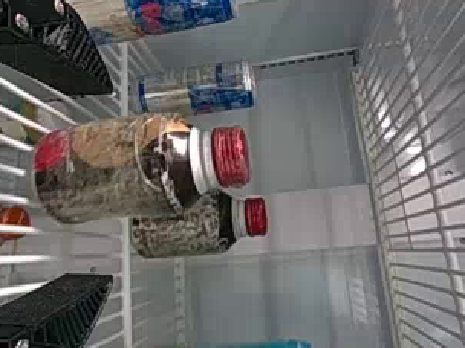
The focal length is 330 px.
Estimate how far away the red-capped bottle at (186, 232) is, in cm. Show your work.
Real span ≈ 12.9 cm
Edges: (137, 248), (265, 207)
Apparent span = √((265 - 137)² + (248 - 207)²) = 134 px
Distance = focal length · real span / apparent span = 330 · 12.9 / 134 = 31.8 cm
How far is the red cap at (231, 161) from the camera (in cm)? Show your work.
Real span ≈ 3.5 cm
Edges: (228, 129), (234, 187)
Apparent span = √((234 - 228)² + (187 - 129)²) = 58 px
Distance = focal length · real span / apparent span = 330 · 3.5 / 58 = 19.9 cm
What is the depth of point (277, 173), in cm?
49.4
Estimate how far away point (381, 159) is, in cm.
41.5
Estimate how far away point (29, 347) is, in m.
0.111
